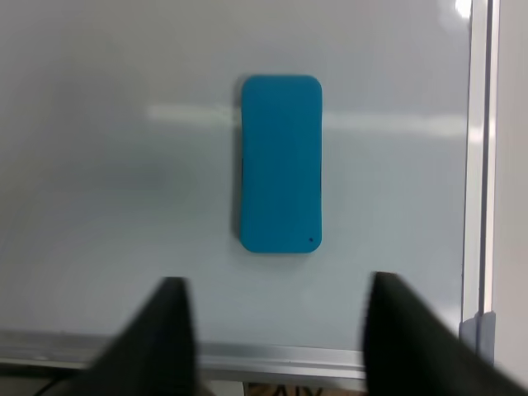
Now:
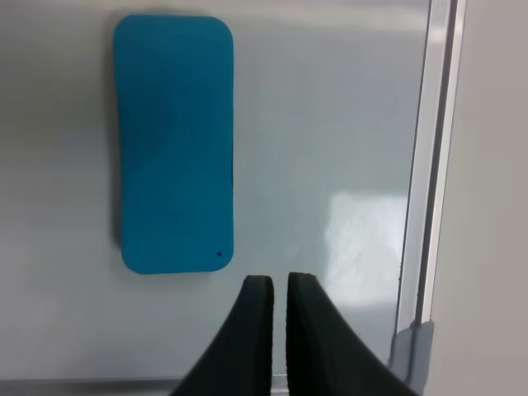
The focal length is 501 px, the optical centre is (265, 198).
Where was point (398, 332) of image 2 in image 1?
[464, 320]
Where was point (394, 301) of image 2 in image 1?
[459, 295]
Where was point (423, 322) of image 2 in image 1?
[486, 312]
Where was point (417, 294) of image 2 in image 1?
[478, 289]
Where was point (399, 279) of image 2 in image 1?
[462, 275]
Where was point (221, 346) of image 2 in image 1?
on the gripper
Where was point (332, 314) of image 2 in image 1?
on the gripper
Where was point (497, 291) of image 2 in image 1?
out of view
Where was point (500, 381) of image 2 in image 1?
out of view
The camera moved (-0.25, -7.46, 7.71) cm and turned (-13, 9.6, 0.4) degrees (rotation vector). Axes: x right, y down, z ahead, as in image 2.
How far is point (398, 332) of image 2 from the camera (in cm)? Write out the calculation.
Same point in image 1: (464, 320)
Lens distortion: small
Corrected for the turn = (464, 320) rotated by (13, -9.6, -0.4) degrees = (368, 200)
Disparity in y = 200 − 332 = -132 px
Pixels from centre = 200 − 198 = 2 px
Depth = (focal length × move down − pixels from centre × move ahead) ÷ disparity = (501 × (-7.46) − 2 × 7.71) ÷ (-132) = (-3737.46 − 15.42) ÷ (-132) = -3752.88 ÷ (-132) = 28.4 cm
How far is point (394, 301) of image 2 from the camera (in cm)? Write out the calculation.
Same point in image 1: (459, 295)
Lens distortion: small
Corrected for the turn = (459, 295) rotated by (13, -9.6, -0.4) degrees = (365, 177)
Disparity in y = 177 − 301 = -124 px
Pixels from centre = 177 − 198 = -21 px
Depth = (focal length × move down − pixels from centre × move ahead) ÷ disparity = (501 × (-7.46) − (-21) × 7.71) ÷ (-124) = (-3737.46 − (-161.91)) ÷ (-124) = -3575.55 ÷ (-124) = 28.8 cm
